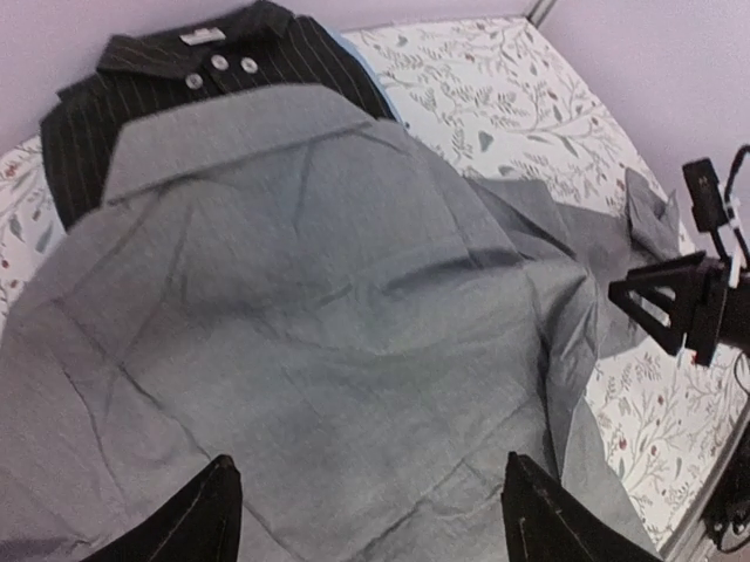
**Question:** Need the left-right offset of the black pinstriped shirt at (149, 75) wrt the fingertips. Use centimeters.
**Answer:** Looks like 15.7 cm to the left.

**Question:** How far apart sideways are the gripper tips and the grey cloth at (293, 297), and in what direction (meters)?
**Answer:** 0.044 m to the left to line up with the grey cloth at (293, 297).

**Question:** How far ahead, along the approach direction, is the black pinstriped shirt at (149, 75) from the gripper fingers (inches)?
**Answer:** Approximately 8.0 in.

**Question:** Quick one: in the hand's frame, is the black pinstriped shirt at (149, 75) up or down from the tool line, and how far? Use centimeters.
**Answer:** The up/down move of the end effector in its own frame that lines it up with the black pinstriped shirt at (149, 75) is 11.7 cm up.

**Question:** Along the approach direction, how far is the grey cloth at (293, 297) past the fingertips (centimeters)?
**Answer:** It's 12.9 cm.

